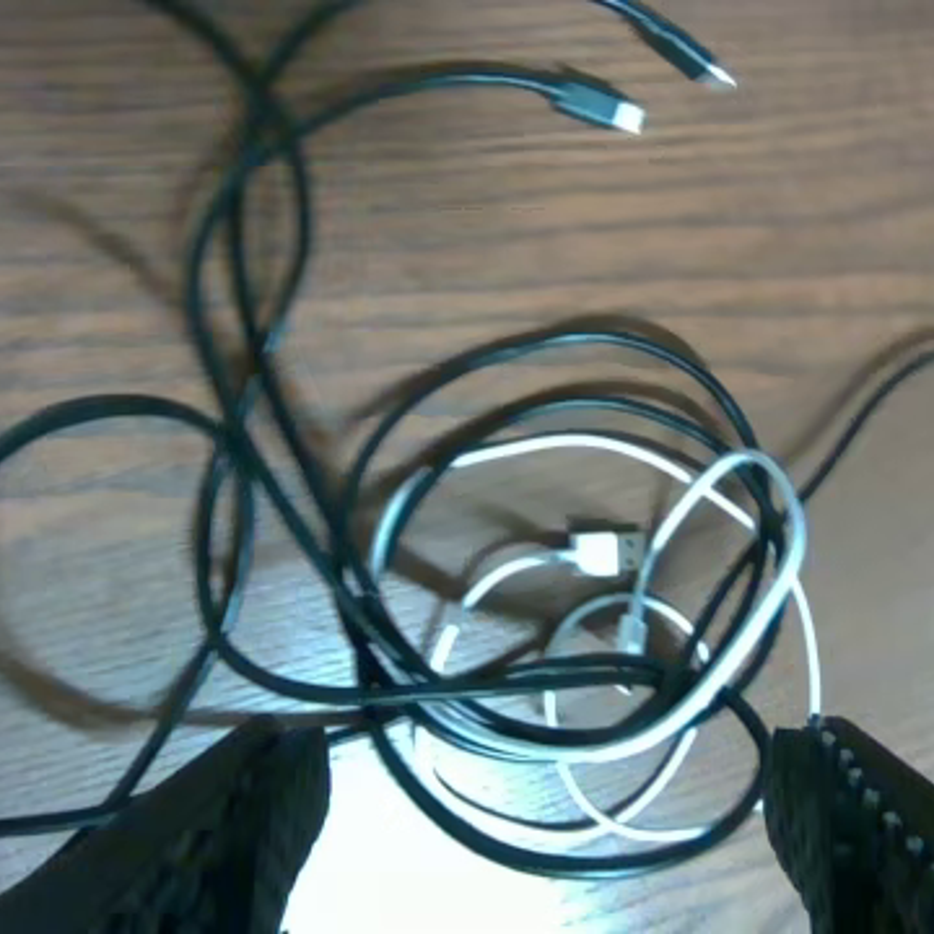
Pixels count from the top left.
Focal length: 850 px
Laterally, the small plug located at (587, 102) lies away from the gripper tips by 0.012 m right.
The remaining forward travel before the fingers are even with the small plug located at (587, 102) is 0.214 m.
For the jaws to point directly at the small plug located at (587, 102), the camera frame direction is up.
